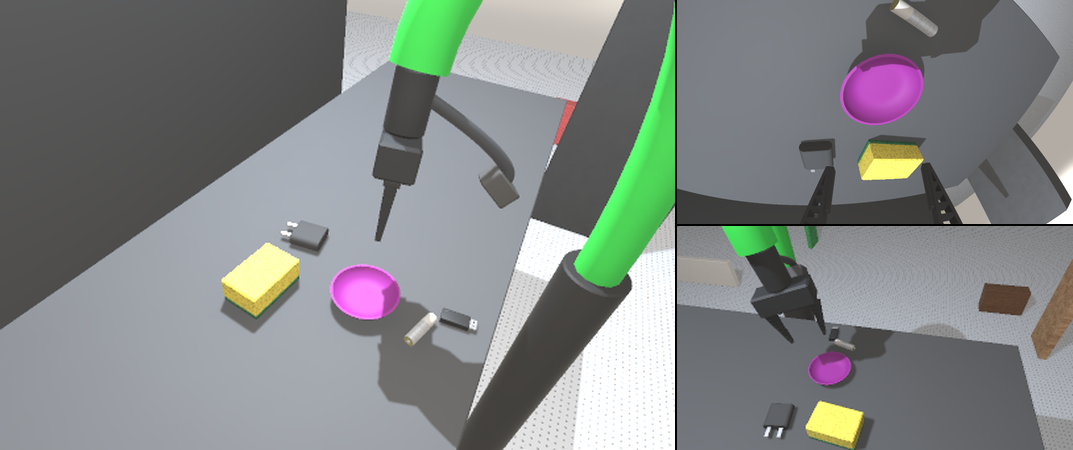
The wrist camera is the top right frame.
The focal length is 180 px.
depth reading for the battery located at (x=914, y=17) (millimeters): 145
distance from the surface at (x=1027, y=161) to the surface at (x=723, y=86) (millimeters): 1320
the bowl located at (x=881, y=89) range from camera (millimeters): 203
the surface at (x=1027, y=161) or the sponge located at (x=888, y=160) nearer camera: sponge located at (x=888, y=160)
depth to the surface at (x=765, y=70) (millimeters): 156
